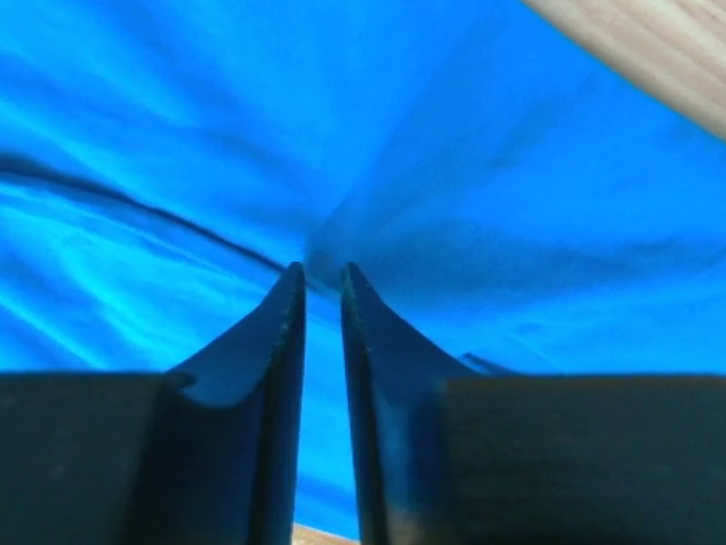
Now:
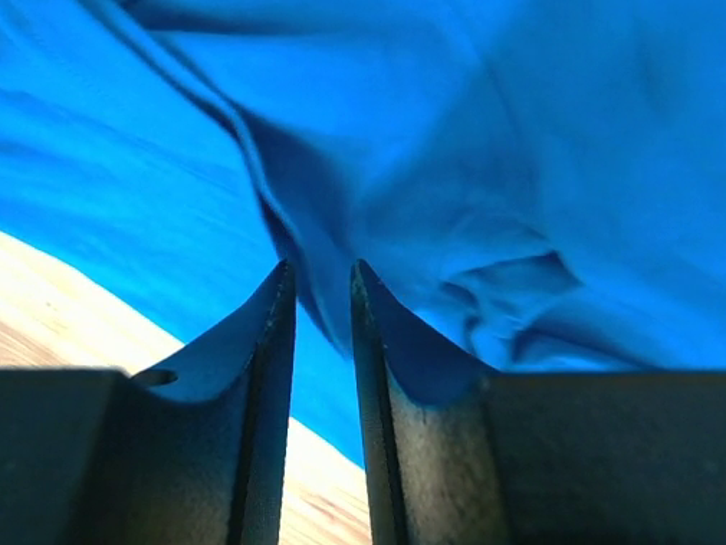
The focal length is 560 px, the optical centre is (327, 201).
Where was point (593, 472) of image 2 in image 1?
on the gripper
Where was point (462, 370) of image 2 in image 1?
on the gripper
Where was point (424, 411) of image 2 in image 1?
on the gripper
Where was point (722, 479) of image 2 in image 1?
on the gripper
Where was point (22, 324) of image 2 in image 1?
out of view
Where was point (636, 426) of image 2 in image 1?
on the gripper
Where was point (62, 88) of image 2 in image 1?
out of view
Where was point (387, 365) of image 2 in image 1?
on the gripper
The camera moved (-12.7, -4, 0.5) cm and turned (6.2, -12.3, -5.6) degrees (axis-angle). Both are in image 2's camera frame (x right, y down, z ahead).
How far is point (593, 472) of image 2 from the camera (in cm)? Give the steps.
Same point in image 1: it moves with the camera, so can't triangulate
Estimated depth ≈ 3.0 cm
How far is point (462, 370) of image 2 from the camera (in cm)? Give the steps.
Same point in image 1: it moves with the camera, so can't triangulate
Estimated depth ≈ 7.9 cm
